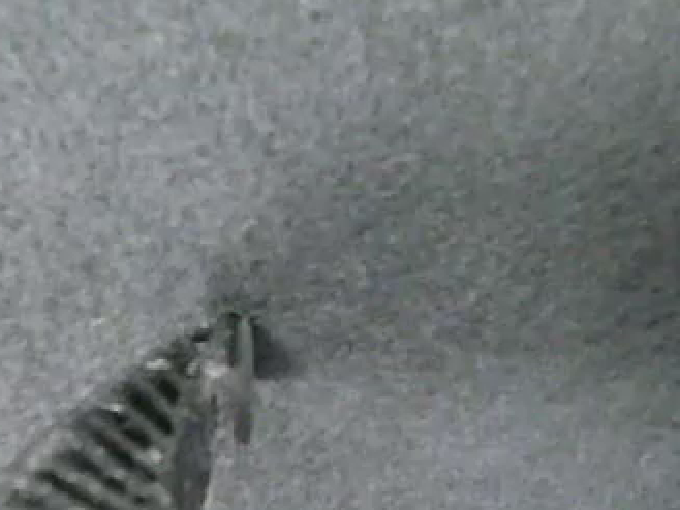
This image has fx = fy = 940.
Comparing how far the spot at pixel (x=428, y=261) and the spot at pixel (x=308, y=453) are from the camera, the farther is the spot at pixel (x=308, y=453).
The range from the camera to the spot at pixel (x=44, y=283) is 11.7 centimeters.
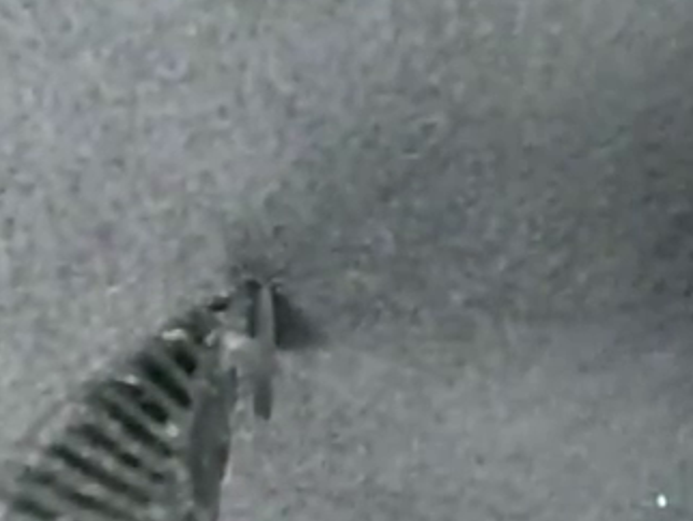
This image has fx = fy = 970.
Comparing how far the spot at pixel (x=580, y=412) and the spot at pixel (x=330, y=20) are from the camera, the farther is the spot at pixel (x=580, y=412).
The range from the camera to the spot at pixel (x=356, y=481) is 13.1 centimeters.
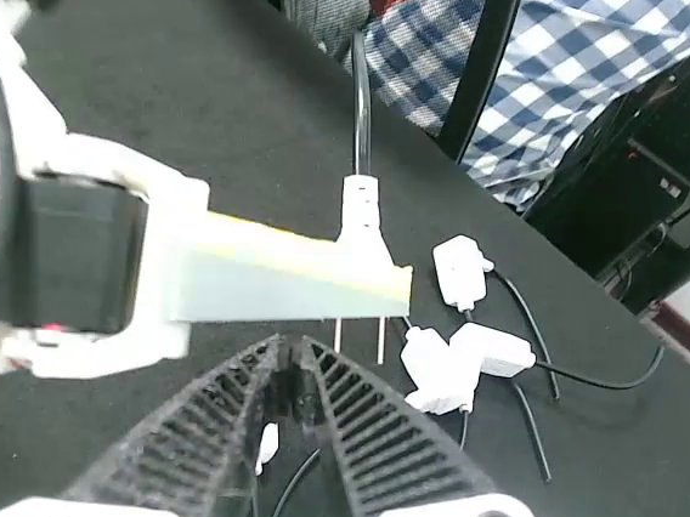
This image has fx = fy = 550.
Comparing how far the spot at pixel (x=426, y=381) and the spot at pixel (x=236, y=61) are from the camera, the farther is the spot at pixel (x=236, y=61).
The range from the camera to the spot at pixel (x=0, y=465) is 25.0 centimeters.
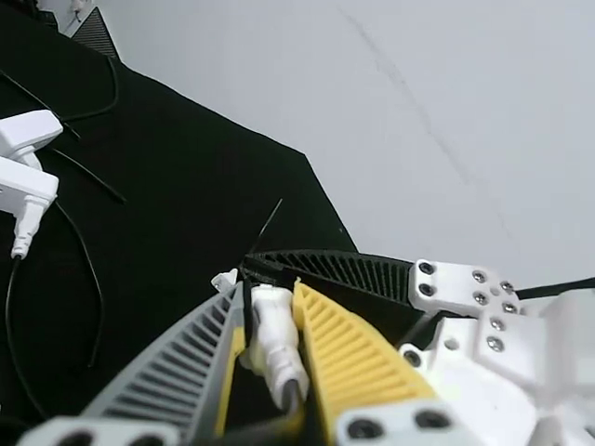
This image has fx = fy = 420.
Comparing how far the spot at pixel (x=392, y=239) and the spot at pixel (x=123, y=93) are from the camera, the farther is the spot at pixel (x=392, y=239).
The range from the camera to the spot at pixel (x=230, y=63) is 72.3 centimeters.
